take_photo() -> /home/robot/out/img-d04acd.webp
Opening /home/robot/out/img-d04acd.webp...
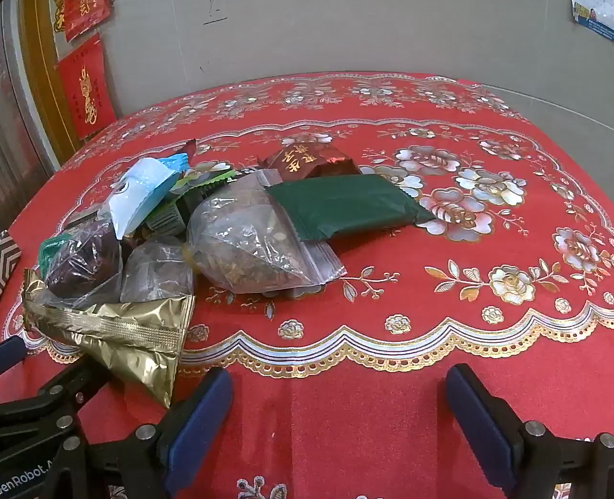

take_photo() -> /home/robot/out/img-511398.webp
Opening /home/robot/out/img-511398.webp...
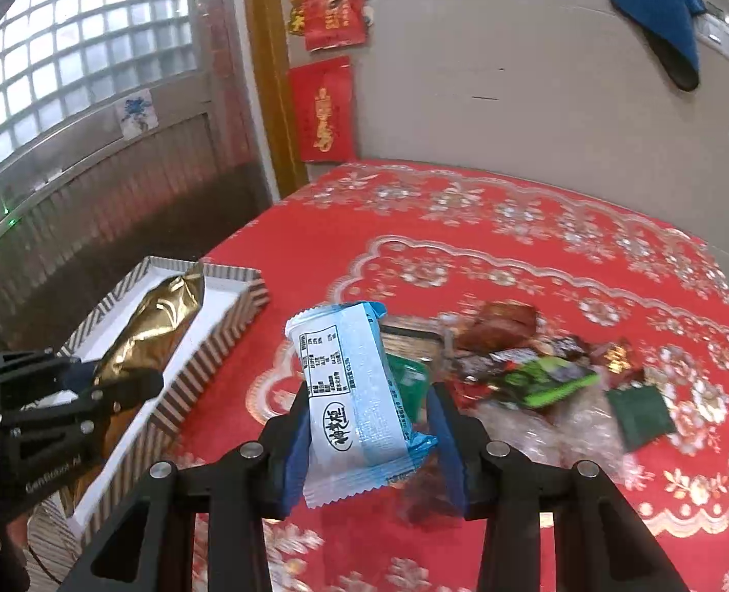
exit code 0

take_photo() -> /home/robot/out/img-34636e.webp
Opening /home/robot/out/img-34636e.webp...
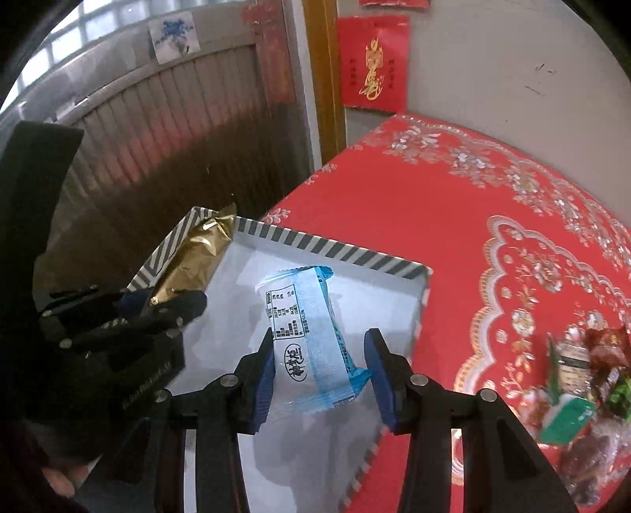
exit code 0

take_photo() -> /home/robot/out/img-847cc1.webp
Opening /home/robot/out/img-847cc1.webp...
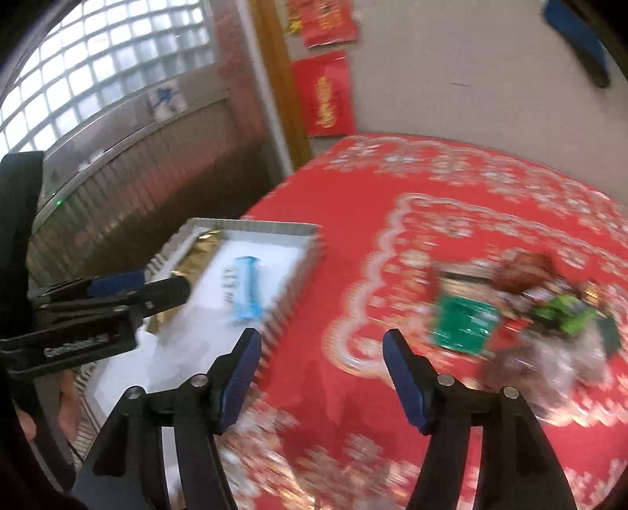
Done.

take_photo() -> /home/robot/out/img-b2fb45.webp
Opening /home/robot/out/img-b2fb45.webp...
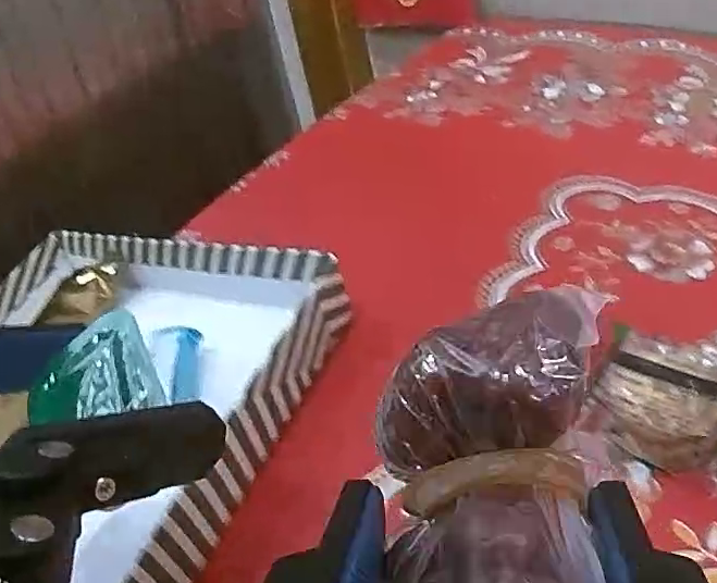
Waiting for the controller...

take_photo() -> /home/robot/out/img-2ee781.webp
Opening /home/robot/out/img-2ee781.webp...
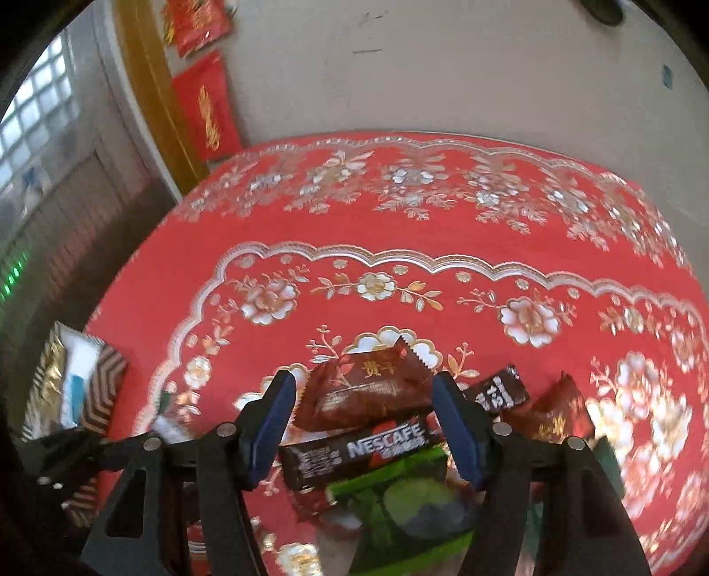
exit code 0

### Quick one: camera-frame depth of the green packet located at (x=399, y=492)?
Approximately 9.2 centimetres.

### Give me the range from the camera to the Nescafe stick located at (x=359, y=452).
Approximately 12.2 centimetres.

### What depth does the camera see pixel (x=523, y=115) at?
Approximately 30.8 centimetres.

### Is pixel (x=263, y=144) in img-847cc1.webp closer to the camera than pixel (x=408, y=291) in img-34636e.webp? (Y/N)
N.

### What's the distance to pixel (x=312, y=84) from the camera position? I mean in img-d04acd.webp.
Approximately 45.2 centimetres.

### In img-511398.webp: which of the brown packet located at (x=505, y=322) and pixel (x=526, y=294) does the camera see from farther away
Pixel (x=526, y=294).

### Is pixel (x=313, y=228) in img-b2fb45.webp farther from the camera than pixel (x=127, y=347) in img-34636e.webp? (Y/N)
Y.

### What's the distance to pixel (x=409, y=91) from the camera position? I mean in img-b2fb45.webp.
Approximately 55.3 centimetres.

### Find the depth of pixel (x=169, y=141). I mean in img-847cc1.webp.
Approximately 38.5 centimetres.

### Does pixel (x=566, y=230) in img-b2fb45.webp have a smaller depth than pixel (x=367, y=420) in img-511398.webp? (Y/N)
N.

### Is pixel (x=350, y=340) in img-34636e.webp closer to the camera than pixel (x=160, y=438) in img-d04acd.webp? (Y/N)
N.

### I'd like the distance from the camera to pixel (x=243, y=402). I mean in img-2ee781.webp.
Approximately 16.1 centimetres.

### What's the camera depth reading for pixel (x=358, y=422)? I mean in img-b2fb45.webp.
Approximately 28.5 centimetres.

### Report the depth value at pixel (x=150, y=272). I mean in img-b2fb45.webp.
Approximately 38.3 centimetres.

